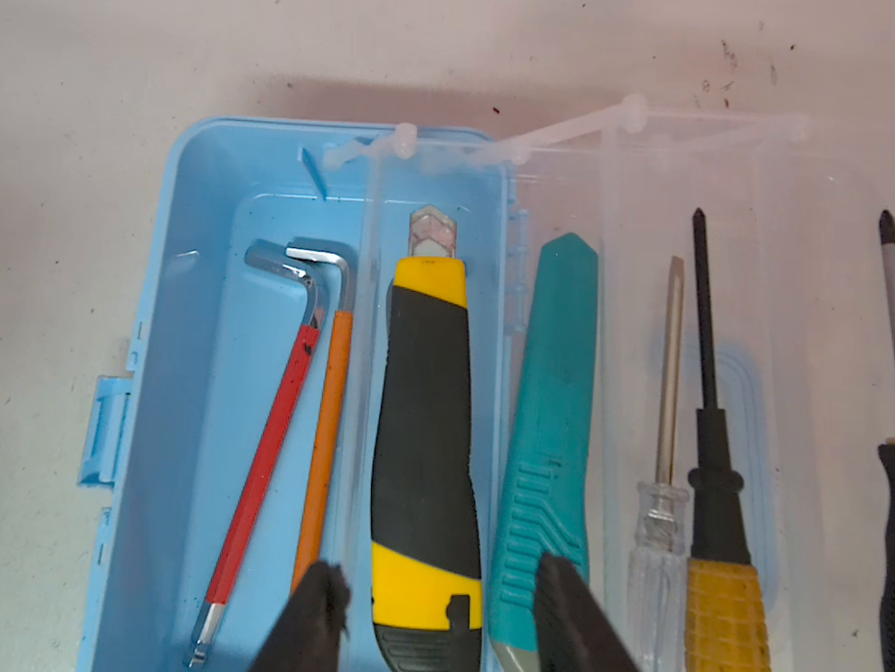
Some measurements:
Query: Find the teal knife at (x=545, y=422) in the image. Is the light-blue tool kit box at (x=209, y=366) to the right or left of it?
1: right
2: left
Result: 2
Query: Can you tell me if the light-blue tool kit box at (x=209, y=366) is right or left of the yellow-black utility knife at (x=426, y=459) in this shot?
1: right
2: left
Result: 2
